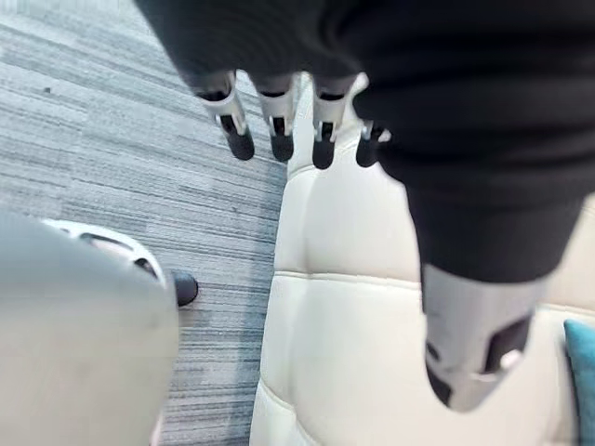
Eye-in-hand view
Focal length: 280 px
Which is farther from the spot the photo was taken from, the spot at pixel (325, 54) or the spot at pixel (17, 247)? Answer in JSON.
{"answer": "spot at pixel (17, 247)"}
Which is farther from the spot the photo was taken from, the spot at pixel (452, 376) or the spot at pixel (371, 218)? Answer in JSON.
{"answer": "spot at pixel (371, 218)"}
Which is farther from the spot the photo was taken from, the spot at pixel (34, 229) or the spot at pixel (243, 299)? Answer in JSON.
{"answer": "spot at pixel (243, 299)"}
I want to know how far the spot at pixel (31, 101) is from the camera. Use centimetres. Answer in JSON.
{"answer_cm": 46.8}
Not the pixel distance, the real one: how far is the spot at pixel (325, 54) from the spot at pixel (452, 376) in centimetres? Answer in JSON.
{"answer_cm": 9.0}
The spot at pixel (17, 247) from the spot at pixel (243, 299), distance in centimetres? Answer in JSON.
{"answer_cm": 46.7}
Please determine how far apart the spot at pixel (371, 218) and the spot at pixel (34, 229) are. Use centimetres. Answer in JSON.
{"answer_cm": 31.0}
